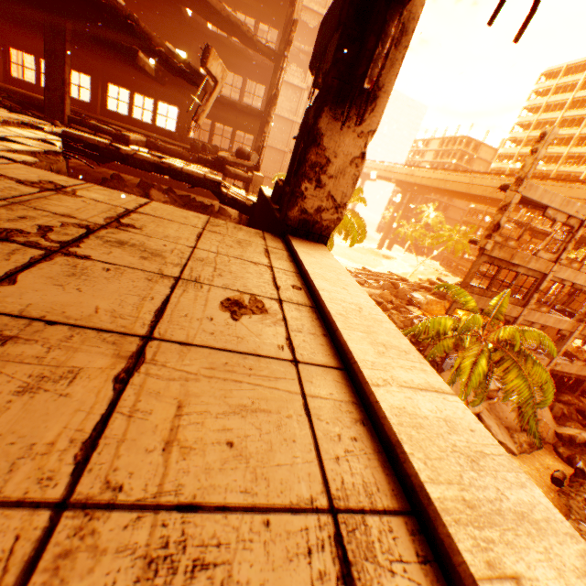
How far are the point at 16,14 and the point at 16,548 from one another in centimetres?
1782

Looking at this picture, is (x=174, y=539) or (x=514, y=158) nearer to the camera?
(x=174, y=539)

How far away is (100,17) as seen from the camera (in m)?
7.66

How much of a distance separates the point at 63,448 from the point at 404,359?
124 centimetres

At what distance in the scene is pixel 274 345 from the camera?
125 cm

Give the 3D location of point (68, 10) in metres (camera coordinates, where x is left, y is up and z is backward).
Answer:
(6.32, 7.94, -8.23)

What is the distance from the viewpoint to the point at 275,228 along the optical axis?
152 inches

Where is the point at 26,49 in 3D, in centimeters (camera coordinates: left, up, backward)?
(1512, 1377, -1659)

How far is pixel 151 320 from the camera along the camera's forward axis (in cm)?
114

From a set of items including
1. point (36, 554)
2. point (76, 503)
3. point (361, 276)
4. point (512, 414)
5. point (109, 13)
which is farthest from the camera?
point (361, 276)

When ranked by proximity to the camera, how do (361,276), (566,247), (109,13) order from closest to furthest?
(109,13)
(566,247)
(361,276)

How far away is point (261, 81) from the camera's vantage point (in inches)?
744

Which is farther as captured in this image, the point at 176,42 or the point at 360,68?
the point at 176,42

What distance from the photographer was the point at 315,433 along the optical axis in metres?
0.89

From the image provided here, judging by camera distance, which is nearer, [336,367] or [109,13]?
[336,367]

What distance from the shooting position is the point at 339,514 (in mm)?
690

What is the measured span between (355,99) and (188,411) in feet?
9.49

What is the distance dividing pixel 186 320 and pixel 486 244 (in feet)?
59.4

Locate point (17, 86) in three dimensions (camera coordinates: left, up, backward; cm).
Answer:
(1615, 1212, -1720)

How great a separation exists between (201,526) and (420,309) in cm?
3448

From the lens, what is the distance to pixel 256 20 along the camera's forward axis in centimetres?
1758

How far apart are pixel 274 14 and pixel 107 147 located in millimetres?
17238

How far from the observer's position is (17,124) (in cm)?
553
